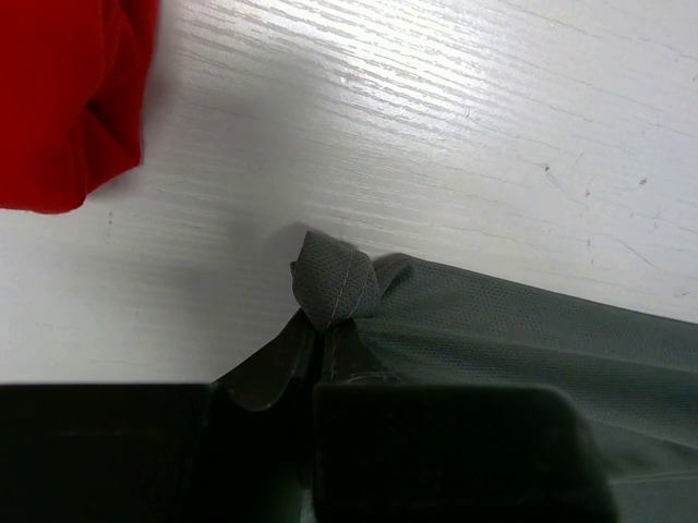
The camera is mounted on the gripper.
State whether the cloth near column 73, row 55 appears left or right of the gripper. Tell me briefly.
Relative to the end effector, the cloth near column 73, row 55 falls on the left.
